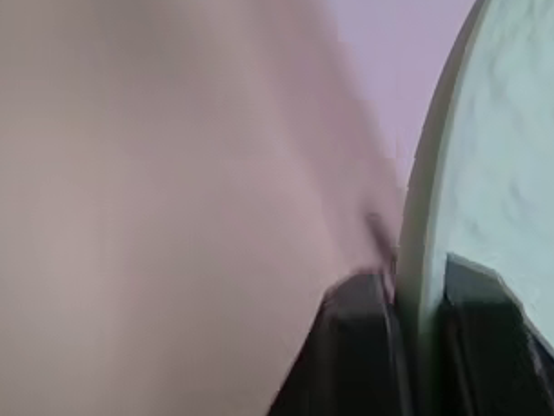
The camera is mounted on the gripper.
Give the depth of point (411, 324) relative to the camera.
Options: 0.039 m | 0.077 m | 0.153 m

0.077 m

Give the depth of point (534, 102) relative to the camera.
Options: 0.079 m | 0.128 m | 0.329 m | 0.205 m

0.128 m

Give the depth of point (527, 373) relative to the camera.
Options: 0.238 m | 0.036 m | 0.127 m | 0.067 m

0.067 m

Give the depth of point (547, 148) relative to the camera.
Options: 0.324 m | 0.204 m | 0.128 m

0.128 m

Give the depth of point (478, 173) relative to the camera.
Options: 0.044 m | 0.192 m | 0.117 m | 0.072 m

0.117 m

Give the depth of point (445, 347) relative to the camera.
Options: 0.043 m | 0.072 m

0.072 m

